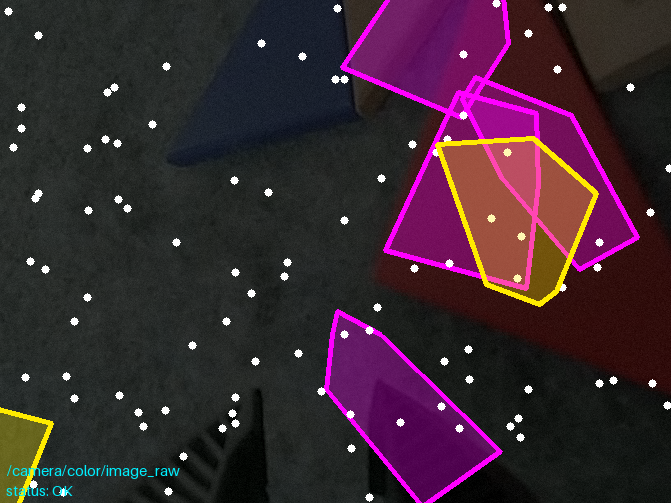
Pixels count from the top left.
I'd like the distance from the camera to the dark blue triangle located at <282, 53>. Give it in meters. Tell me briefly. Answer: Roughly 0.138 meters.
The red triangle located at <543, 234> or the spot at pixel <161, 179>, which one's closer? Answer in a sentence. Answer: The red triangle located at <543, 234> sits closer.
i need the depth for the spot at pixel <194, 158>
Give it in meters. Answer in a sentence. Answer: The camera is 0.145 meters from the spot at pixel <194, 158>.
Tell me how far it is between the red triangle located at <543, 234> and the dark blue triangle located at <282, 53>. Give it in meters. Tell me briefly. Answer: ~0.057 meters
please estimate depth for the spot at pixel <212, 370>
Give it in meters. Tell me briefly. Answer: Roughly 0.142 meters from the viewpoint.
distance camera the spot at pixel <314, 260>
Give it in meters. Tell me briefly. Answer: About 0.137 meters.
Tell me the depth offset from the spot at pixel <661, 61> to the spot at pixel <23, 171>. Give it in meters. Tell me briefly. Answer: About 0.049 meters further away.
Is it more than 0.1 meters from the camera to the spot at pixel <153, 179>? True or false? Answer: True
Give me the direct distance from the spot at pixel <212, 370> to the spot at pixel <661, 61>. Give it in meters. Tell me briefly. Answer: About 0.092 meters apart.
